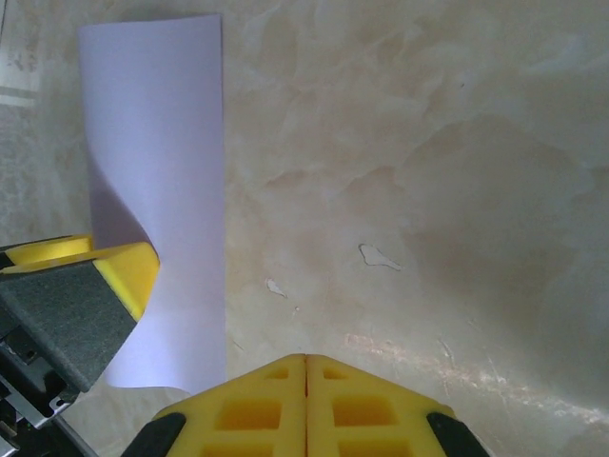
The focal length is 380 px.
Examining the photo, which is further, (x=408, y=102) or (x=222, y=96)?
(x=222, y=96)

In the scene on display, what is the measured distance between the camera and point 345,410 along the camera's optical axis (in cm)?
7.1

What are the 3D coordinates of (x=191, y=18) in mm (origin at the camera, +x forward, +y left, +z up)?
(174, 53, 101)

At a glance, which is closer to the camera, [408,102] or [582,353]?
[582,353]

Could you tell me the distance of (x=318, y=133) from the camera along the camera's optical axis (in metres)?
0.138

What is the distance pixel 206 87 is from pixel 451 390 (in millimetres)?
160

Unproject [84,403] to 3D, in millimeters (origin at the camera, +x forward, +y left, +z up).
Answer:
(338, 201, -156)

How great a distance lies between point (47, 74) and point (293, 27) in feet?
0.879

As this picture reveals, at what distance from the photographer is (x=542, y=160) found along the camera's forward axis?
0.311 ft

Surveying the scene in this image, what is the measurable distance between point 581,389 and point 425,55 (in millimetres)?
100

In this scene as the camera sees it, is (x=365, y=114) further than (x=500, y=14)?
Yes

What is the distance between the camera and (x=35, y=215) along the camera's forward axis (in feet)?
1.195

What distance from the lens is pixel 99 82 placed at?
199 mm

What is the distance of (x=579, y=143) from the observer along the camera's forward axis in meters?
0.090

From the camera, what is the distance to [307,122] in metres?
0.141

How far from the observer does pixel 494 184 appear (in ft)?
0.337

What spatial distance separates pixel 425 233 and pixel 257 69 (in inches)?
3.77
